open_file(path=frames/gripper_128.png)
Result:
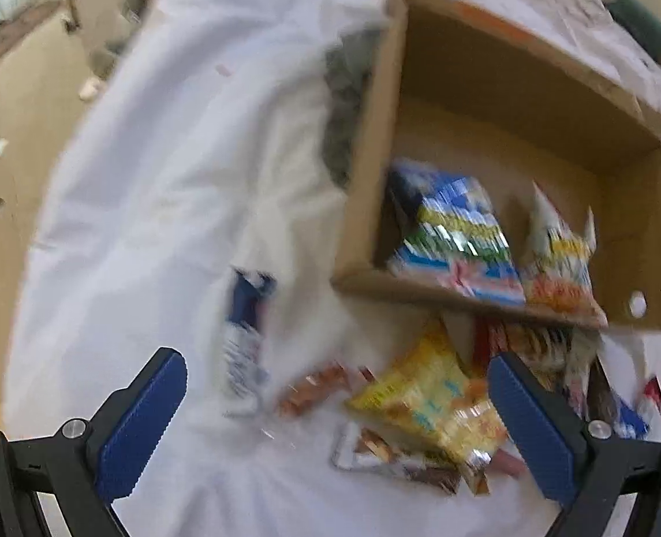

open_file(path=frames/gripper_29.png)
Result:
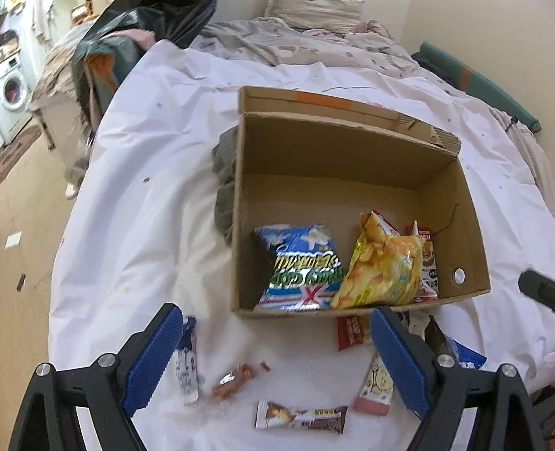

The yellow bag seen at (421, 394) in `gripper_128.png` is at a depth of nineteen centimetres.
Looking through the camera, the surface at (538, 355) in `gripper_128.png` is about twenty-three centimetres away.
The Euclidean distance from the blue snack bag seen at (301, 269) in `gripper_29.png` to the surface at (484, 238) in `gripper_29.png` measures thirty-seven centimetres.
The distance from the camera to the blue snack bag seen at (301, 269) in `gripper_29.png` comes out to twenty-three centimetres.
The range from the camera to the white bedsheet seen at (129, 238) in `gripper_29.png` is twenty-nine centimetres.
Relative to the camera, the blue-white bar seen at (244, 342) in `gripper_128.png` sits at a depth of twenty centimetres.
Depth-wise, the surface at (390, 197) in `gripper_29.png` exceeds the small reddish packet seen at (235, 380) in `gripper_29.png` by fourteen centimetres.
